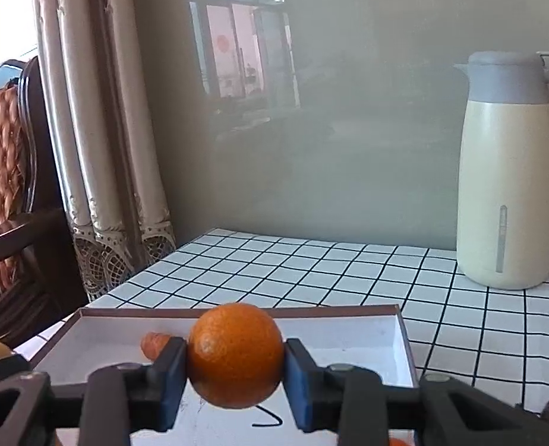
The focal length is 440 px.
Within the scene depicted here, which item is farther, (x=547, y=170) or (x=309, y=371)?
(x=547, y=170)

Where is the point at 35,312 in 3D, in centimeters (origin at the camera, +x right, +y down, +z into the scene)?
(-48.1, 17.8, 79.1)

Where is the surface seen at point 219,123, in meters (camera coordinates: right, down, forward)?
(-0.091, -0.168, 0.729)

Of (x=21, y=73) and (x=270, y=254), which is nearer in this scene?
(x=270, y=254)

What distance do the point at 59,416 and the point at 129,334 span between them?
368mm

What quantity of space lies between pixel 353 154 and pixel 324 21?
200 mm

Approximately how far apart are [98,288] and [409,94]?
632 millimetres

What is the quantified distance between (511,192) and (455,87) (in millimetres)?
179

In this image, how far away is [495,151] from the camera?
435 millimetres

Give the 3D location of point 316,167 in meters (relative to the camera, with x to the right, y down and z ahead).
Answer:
(0.064, -0.085, 0.671)

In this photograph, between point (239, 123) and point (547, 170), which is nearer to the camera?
point (547, 170)

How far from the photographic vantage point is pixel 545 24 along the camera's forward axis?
0.449 metres

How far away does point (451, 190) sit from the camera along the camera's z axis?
58.2 centimetres

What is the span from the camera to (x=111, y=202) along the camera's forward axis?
73.2 centimetres

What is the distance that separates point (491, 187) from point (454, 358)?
19.4cm

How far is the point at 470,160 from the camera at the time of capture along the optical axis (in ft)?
1.526

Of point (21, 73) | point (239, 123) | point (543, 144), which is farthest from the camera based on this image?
point (21, 73)

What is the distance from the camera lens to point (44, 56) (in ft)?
2.223

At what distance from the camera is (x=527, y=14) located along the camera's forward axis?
456 mm

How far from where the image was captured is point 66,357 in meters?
0.386

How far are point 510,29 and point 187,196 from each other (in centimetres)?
60.8

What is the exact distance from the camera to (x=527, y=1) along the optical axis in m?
0.450

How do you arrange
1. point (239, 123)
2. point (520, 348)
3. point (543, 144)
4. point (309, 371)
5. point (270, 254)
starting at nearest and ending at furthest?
point (309, 371) → point (520, 348) → point (543, 144) → point (270, 254) → point (239, 123)
